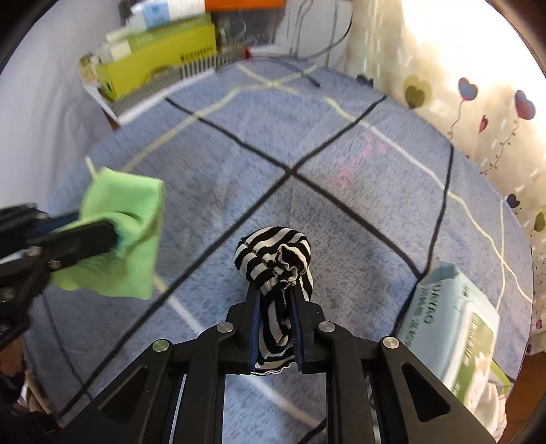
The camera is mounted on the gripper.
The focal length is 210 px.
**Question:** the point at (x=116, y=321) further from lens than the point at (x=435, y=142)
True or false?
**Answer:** false

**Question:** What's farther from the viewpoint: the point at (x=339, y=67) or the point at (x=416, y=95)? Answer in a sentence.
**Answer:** Of the point at (x=339, y=67) and the point at (x=416, y=95), the more remote from the camera is the point at (x=339, y=67).

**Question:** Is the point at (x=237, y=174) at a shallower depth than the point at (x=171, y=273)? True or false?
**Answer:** false

